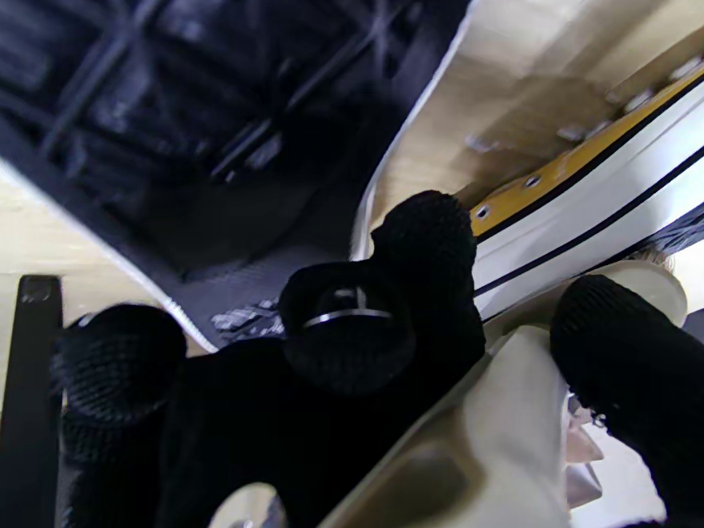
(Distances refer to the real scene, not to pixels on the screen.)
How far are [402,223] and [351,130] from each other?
20 millimetres

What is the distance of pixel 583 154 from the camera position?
17.0cm

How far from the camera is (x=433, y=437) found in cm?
6.4

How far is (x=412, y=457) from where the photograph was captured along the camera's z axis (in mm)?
62

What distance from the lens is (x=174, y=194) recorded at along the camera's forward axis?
0.275 feet

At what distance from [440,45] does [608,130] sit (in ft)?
0.412

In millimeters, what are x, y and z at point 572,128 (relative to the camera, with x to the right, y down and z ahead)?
(93, -58, 188)

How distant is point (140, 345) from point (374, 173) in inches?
2.06

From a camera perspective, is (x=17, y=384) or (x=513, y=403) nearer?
(x=513, y=403)

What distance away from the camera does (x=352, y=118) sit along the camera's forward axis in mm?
79

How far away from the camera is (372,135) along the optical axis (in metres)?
0.084

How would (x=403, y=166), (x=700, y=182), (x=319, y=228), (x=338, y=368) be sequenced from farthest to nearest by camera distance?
(x=403, y=166) > (x=700, y=182) > (x=319, y=228) > (x=338, y=368)

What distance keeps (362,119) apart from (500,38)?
83mm

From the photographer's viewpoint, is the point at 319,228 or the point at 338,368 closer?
the point at 338,368

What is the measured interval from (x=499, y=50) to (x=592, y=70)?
4.3cm

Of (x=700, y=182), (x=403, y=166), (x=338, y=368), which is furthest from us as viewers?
(x=403, y=166)

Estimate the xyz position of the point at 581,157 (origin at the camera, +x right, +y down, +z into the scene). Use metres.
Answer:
(0.088, -0.041, 0.169)

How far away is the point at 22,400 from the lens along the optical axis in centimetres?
16.2

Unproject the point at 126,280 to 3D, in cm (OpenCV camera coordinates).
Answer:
(-11.1, 0.8, 21.1)

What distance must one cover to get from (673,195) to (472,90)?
0.253ft

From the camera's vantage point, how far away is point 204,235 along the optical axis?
97 mm

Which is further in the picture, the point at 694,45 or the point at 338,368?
the point at 694,45

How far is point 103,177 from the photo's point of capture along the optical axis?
7.6 cm
